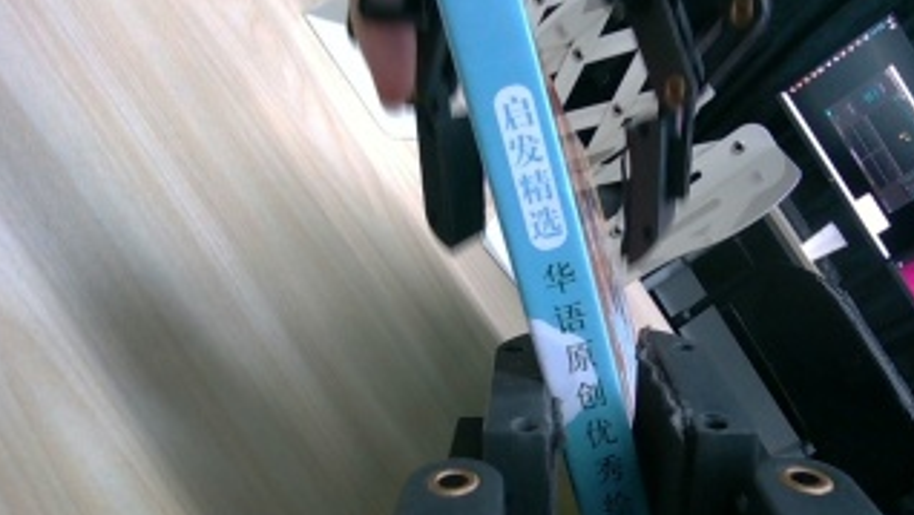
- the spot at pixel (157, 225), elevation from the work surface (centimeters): 0.0
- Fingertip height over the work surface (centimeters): 11.7
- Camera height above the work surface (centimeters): 16.1
